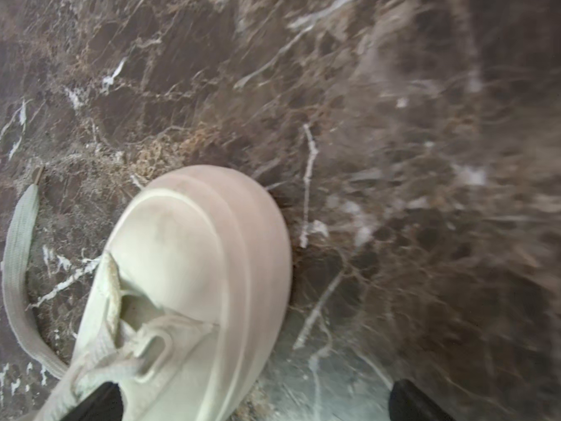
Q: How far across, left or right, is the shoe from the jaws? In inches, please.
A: 0.9 inches left
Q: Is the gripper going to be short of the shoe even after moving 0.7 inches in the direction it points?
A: Yes
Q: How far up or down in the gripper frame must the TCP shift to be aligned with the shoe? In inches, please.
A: 1.0 inches up
